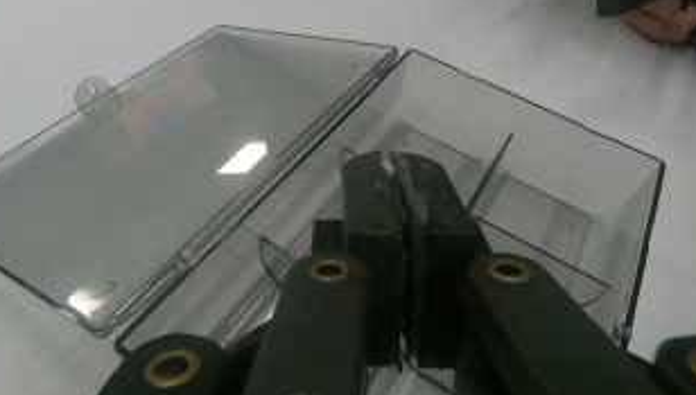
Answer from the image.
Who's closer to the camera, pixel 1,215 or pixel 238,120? Pixel 1,215.
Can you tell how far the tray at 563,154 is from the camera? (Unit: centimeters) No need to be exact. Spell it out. Twenty-three centimetres.
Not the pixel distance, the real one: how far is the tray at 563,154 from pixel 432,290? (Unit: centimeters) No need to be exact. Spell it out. Seventeen centimetres.
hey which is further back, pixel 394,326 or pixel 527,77 Pixel 527,77.
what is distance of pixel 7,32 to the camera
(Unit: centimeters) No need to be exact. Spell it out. Twenty-eight centimetres.
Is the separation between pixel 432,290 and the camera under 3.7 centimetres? Nope.
